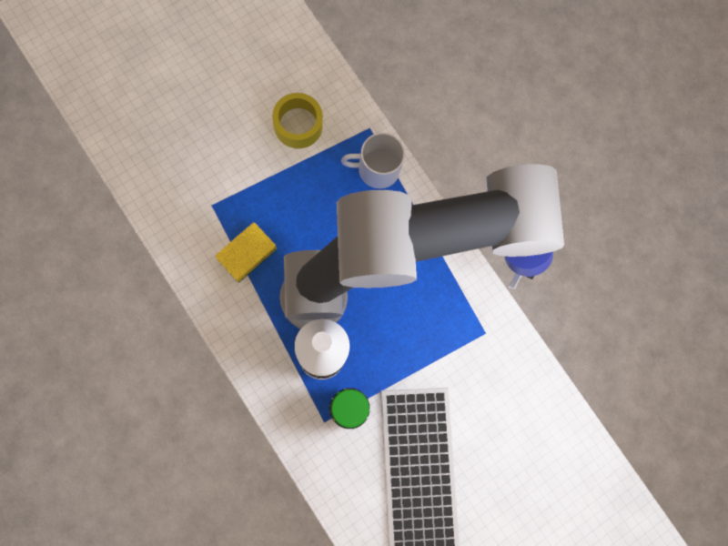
Prompt: Less than 0.8 metres from the camera: is that where the bottle at (321, 348) is?
Response: No.

Prompt: Less than 0.97 metres from the camera: is that where the sponge at (246, 252) is?
Response: No.

Prompt: Less than 2 metres from the camera: is that where the mug at (379, 159) is?
Response: Yes.

